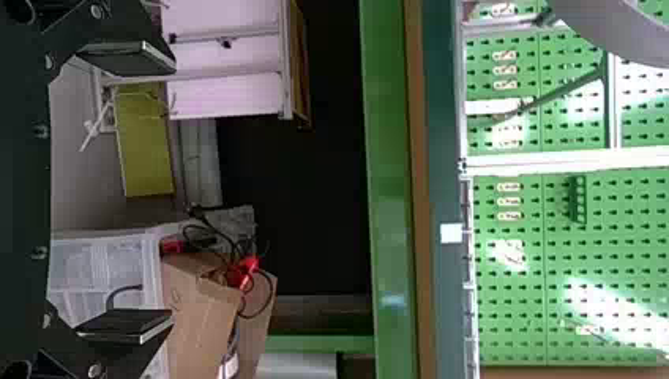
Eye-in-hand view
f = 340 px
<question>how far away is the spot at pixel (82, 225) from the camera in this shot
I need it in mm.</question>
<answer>around 872 millimeters</answer>
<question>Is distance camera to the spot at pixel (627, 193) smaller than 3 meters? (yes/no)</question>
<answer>yes</answer>
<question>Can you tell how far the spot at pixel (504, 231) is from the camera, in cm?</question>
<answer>around 117.8 centimeters</answer>
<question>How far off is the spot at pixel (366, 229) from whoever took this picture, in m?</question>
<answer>around 1.268 meters</answer>
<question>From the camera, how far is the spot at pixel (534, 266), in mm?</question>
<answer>around 1172 millimeters</answer>
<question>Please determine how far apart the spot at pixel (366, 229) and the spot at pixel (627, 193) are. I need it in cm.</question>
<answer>around 88.8 centimeters</answer>
